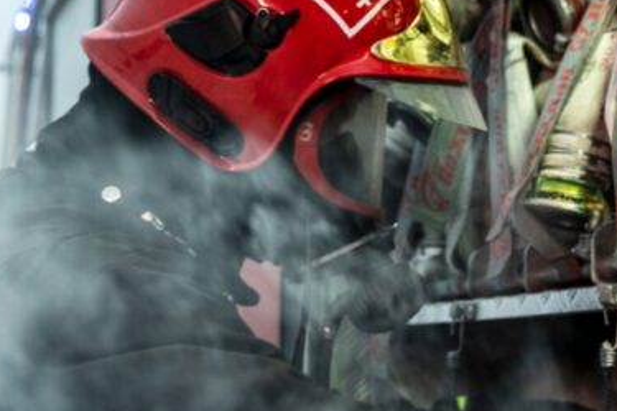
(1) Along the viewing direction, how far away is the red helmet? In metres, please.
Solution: Approximately 1.38 m.
